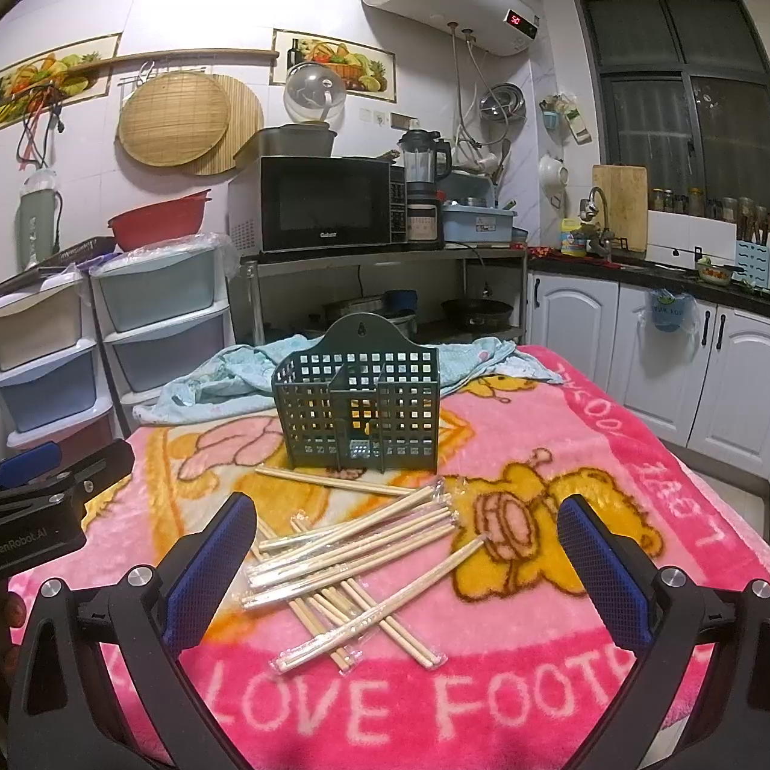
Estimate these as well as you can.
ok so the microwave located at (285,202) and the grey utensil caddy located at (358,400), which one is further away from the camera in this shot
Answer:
The microwave
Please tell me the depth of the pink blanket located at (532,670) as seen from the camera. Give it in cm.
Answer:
18.2 cm
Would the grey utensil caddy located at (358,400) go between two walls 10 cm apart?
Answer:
No
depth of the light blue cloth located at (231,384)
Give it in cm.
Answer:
58.3 cm
